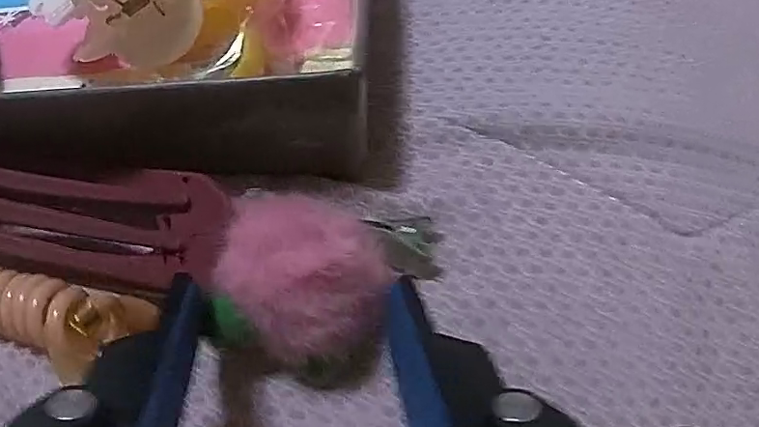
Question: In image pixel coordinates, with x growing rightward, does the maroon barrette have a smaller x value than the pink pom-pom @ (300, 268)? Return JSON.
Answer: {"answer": "yes"}

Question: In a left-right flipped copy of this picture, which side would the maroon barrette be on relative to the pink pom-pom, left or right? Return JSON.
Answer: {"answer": "right"}

